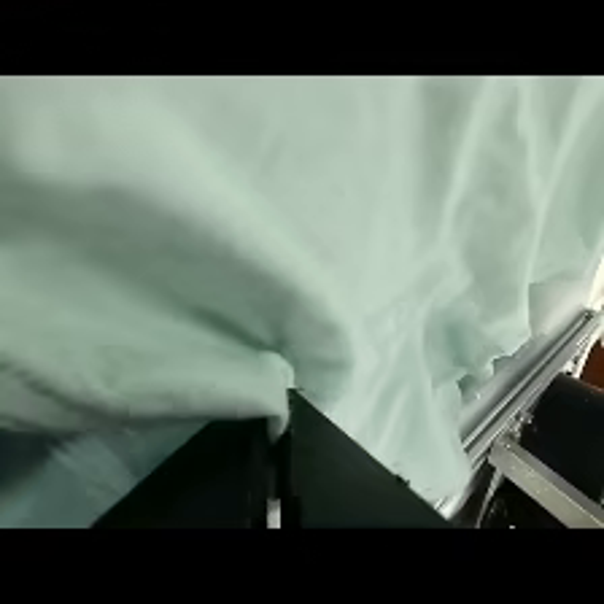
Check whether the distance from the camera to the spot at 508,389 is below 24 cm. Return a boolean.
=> false
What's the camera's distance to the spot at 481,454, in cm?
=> About 43.2 cm from the camera.
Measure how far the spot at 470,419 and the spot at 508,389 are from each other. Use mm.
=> About 68 mm, straight-line.
